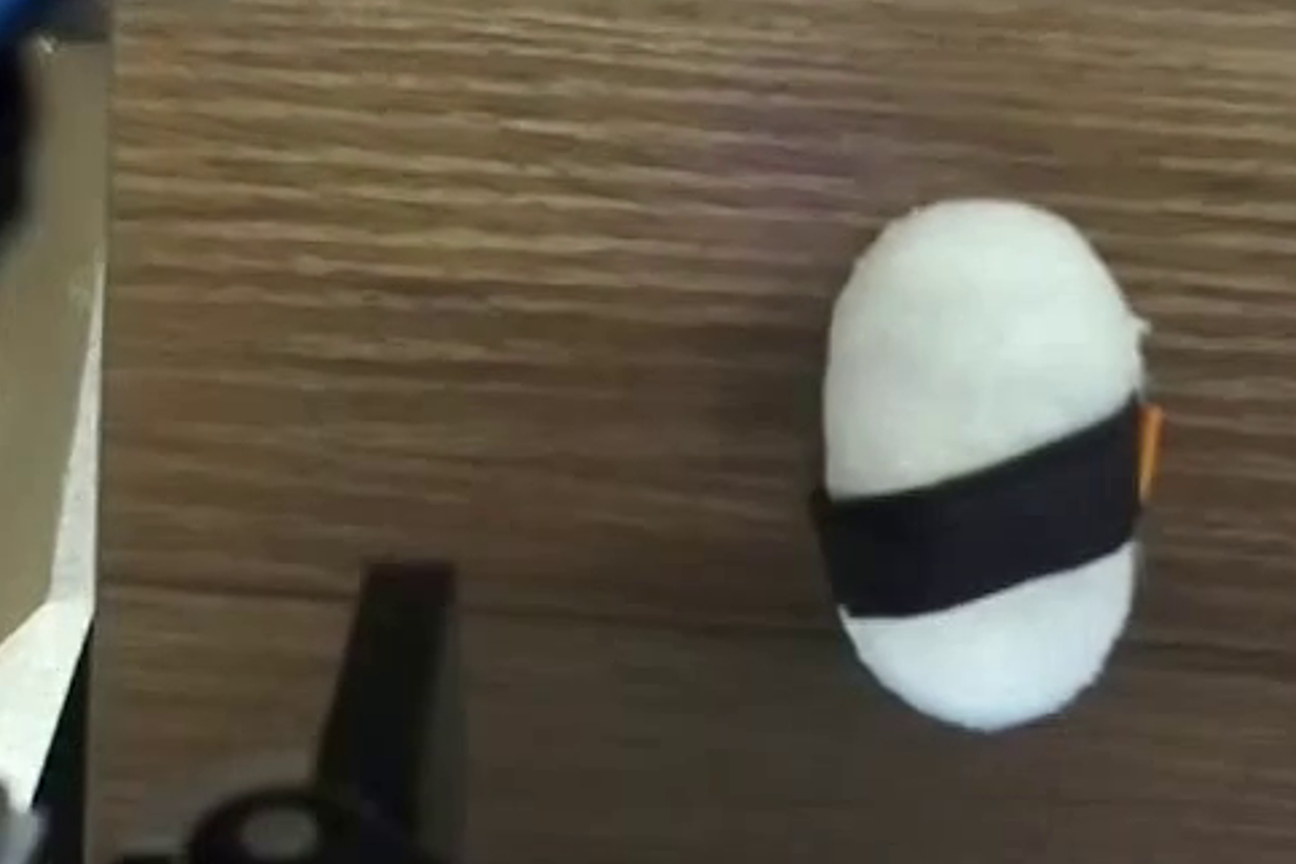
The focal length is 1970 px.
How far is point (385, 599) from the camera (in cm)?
14.5
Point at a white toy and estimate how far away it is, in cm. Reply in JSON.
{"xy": [986, 409], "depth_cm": 19.5}
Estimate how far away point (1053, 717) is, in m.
0.23
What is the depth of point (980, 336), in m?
0.20
